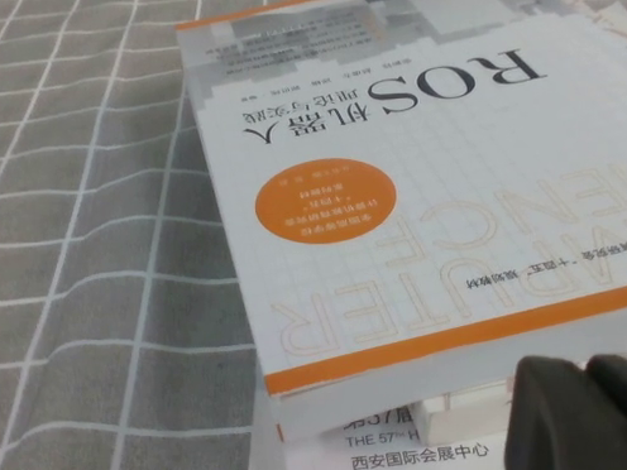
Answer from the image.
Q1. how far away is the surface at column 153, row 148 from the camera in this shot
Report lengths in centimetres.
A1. About 40.6 centimetres.

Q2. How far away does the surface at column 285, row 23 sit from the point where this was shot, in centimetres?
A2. That's 39.5 centimetres.

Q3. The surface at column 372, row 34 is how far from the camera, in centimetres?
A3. I'd estimate 37.3 centimetres.

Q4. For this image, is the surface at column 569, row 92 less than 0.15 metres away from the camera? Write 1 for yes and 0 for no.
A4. 0

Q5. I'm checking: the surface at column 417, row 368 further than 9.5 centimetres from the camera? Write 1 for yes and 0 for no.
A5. 1

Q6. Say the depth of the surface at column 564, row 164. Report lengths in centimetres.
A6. Approximately 27.7 centimetres.

